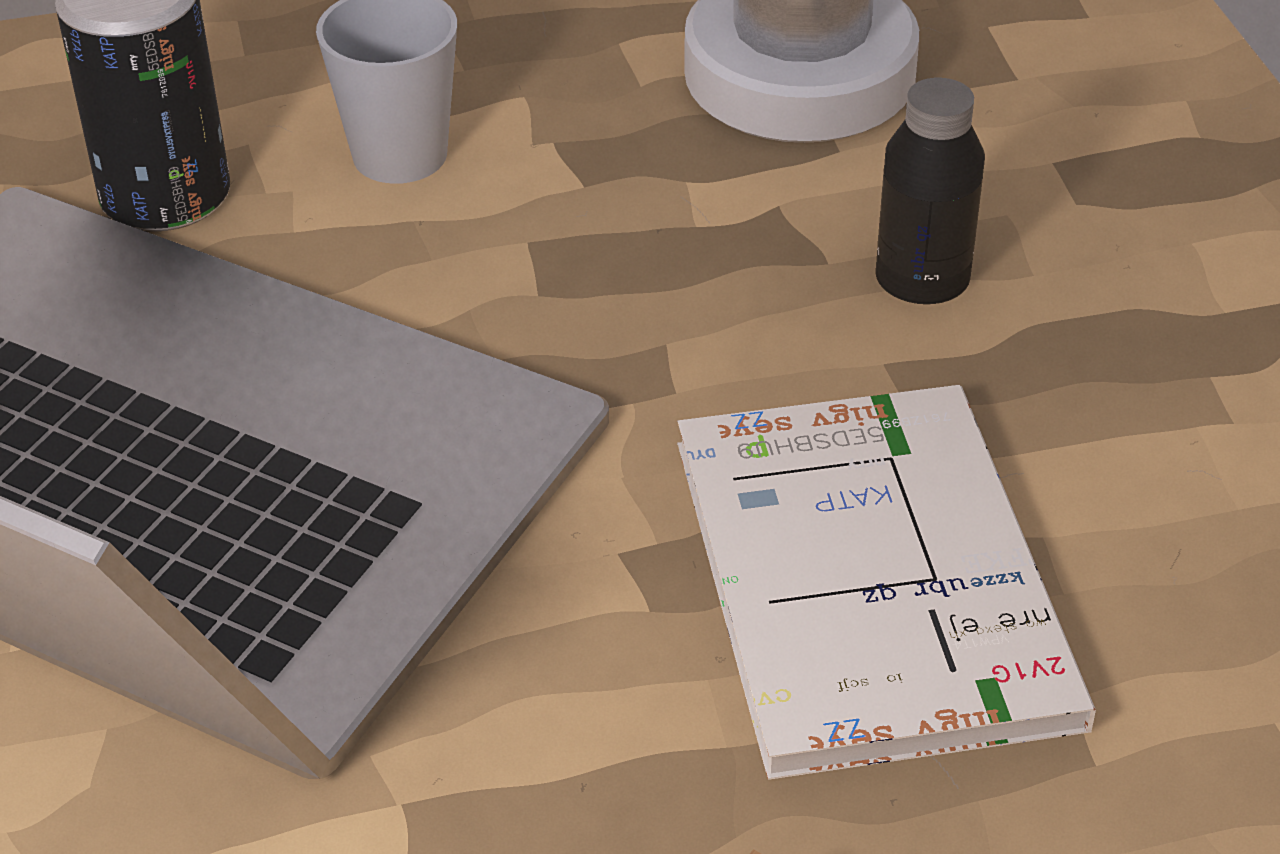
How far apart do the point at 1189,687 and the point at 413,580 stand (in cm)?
31.6

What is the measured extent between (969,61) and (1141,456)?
0.309 m

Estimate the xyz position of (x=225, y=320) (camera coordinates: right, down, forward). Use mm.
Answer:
(-193, -50, 1037)

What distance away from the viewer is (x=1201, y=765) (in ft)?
2.821

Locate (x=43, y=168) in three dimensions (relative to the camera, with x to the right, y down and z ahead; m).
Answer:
(-0.306, -0.133, 1.144)

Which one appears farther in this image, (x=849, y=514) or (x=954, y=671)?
(x=849, y=514)

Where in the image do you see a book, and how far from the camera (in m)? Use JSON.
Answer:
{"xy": [877, 583], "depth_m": 0.910}

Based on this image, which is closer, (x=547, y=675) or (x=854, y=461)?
(x=547, y=675)

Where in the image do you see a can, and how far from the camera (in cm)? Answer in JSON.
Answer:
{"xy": [147, 109], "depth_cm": 105.1}

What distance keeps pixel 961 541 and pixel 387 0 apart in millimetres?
418

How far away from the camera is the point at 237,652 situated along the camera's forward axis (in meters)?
0.889

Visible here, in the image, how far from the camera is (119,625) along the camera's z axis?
74.4 centimetres

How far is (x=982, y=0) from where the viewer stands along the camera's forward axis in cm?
124.9

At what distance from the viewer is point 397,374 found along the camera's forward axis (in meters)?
1.009

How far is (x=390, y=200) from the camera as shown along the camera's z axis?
112.2 cm

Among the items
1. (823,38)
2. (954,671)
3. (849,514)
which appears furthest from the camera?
(823,38)

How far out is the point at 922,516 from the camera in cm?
93.8

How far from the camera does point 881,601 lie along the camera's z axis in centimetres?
90.3

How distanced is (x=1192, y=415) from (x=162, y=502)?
0.457 meters
